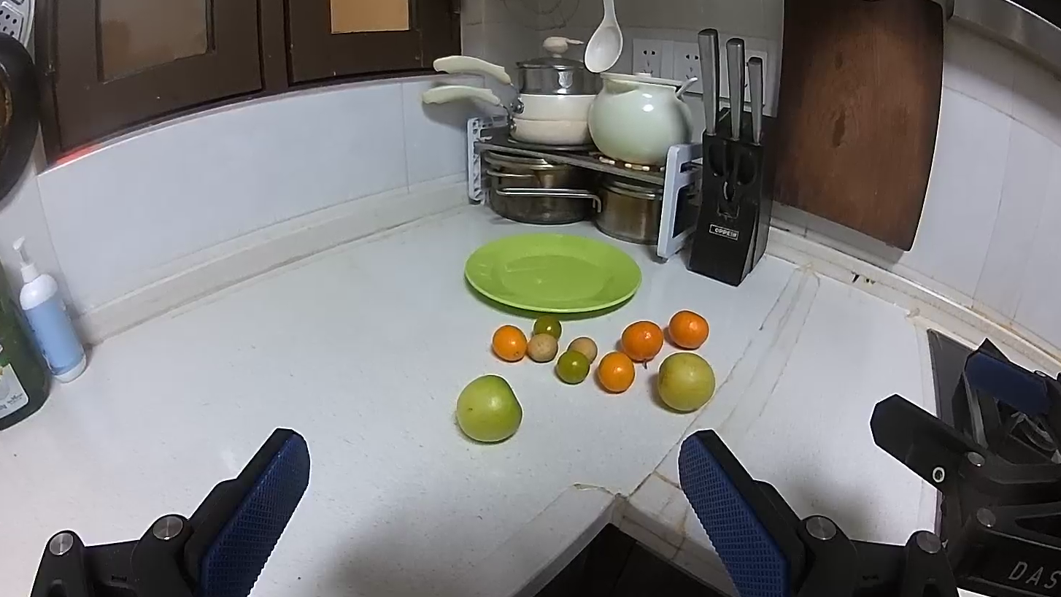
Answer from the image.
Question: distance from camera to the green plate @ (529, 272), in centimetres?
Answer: That's 58.1 centimetres.

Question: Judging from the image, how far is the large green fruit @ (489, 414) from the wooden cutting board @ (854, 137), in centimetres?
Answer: 63.7 centimetres or so.

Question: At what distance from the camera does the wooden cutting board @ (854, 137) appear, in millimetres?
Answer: 465 millimetres.

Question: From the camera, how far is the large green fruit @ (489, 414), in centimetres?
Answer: The camera is 31.5 centimetres from the large green fruit @ (489, 414).

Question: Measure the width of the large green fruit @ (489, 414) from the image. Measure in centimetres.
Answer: I'd put it at 4.6 centimetres.

